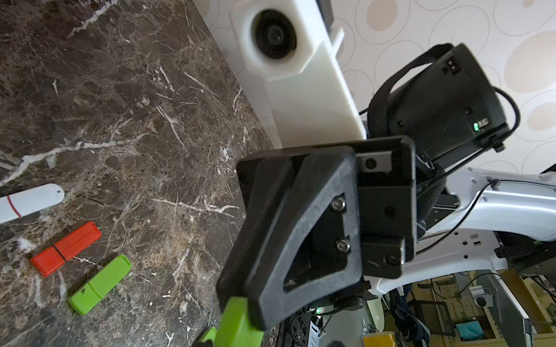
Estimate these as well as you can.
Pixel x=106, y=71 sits 13.3in from the camera.
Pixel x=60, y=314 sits 8.2in from the camera.
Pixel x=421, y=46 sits 24.2in from the camera.
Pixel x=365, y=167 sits 5.8in from the camera.
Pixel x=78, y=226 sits 9.6in from the camera.
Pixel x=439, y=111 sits 7.4in from the camera.
